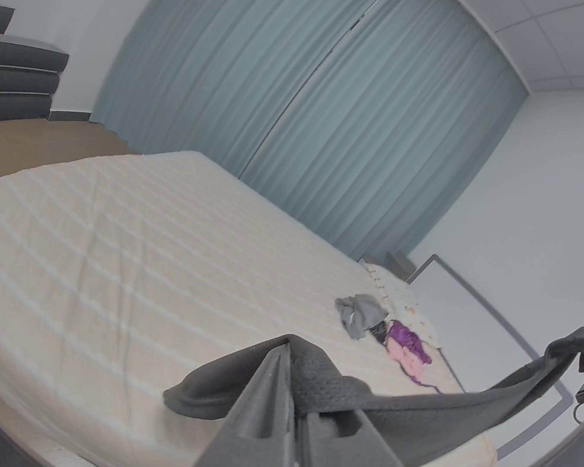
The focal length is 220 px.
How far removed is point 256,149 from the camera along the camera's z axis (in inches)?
67.08

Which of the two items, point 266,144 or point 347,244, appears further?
point 347,244

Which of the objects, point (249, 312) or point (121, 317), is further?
point (249, 312)

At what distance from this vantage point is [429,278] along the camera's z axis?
159.4 cm

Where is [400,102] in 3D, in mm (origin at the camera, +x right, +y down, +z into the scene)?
(865, -1058, 1533)

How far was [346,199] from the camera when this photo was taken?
1849 mm

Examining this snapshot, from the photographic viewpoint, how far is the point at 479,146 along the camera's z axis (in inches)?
63.83

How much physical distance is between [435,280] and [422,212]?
67.2cm

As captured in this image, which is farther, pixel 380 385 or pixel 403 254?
pixel 403 254

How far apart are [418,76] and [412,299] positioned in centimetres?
176.6

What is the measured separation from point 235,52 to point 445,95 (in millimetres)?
1754

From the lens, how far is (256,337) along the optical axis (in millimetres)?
507

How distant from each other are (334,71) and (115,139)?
1.97 m

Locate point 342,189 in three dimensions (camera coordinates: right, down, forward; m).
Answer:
(0.417, -0.369, 1.817)

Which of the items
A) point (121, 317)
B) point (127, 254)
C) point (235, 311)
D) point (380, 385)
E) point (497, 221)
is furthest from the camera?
point (497, 221)

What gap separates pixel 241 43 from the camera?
1387 millimetres

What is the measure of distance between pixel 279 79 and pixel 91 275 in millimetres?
1726

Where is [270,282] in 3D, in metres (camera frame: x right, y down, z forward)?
(-0.073, 0.163, 0.735)

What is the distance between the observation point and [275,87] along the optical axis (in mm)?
1522

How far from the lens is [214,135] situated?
166.3 centimetres

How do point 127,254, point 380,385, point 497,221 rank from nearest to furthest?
point 127,254
point 380,385
point 497,221

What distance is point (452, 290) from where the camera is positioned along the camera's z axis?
134.8 cm

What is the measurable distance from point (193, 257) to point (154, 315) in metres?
0.23
